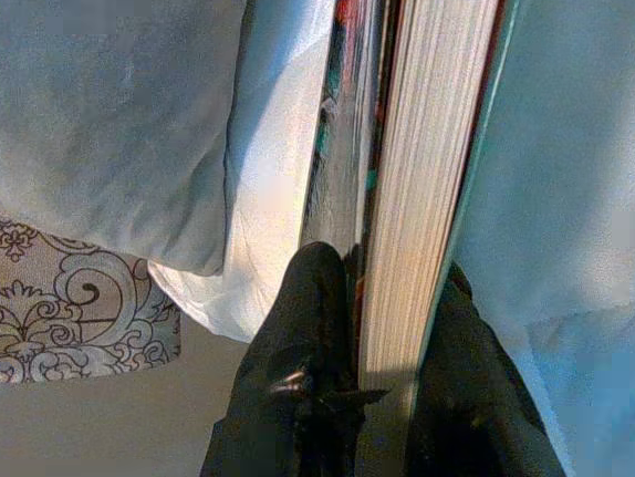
Question: Please tell me the depth of the surface at <214, 187> as seen from the camera. (Unit: centimeters)
Answer: 26.7

Question: Depth estimate for the surface at <52, 14>, please. (Unit: centimeters)
Answer: 17.0

Question: what depth is the surface at <147, 157> at
(Unit: centimeters)
Answer: 22.7

Question: How far from the camera would you say the surface at <356, 393> is? (Unit: centimeters)
Answer: 6.5

Question: If I'm looking through this camera, how far away is the surface at <394, 275>? (Unit: centimeters)
Answer: 6.2

Question: does the surface at <241, 164> exceed 53 centimeters in distance from the camera
Answer yes or no.
Answer: No.

